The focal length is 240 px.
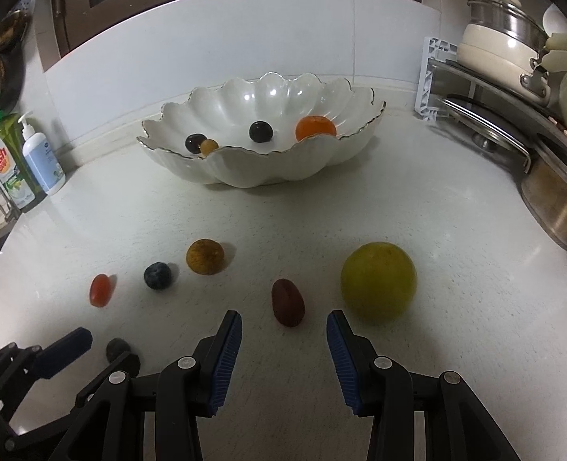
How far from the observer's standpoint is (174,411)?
4.9cm

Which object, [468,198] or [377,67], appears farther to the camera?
[377,67]

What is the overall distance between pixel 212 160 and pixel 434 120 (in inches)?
16.90

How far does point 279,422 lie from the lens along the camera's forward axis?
10.3 centimetres

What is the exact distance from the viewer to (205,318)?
0.492 ft

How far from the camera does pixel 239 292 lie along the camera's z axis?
163 mm

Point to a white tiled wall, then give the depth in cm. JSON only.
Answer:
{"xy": [241, 46], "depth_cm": 31.4}

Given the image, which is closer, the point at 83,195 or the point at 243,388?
the point at 243,388

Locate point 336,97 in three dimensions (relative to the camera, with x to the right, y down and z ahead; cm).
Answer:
(7.3, -18.9, 30.4)

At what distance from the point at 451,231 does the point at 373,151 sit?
0.481 ft

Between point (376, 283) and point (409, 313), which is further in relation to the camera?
point (409, 313)

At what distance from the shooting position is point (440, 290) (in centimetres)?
15.0

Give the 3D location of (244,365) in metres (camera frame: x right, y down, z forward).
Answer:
(-0.023, 0.079, 0.128)

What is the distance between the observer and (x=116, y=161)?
34.9 cm

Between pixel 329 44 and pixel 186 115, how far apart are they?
265 mm

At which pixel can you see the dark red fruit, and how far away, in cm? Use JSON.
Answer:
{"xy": [288, 302], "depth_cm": 14.1}

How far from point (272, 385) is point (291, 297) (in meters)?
0.055

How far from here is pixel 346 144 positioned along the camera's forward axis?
0.188 metres

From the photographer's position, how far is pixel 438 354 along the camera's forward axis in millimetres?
118
